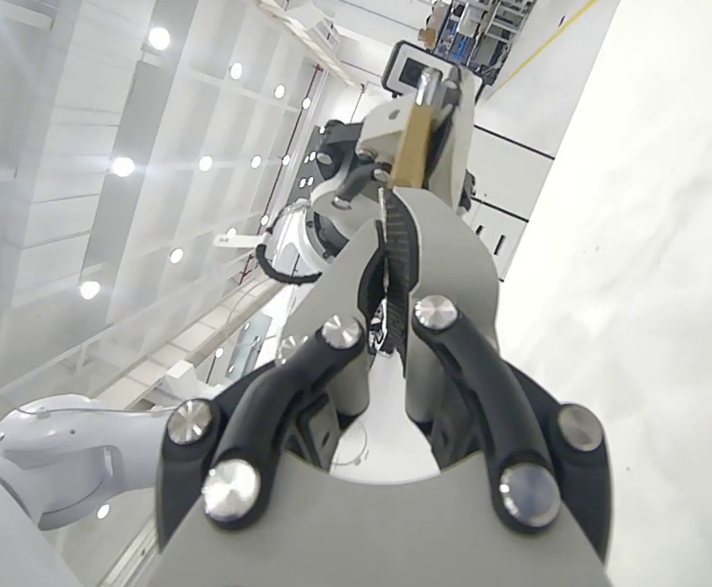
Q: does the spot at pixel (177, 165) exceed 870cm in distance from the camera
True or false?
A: false
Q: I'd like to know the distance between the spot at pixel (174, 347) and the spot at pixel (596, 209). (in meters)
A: ~5.906m
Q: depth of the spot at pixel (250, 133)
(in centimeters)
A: ~555.1cm
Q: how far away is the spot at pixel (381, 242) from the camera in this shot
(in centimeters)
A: ~11.5cm
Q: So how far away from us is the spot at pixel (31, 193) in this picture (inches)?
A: ~116.6in
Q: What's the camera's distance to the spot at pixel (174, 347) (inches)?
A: ~221.0in
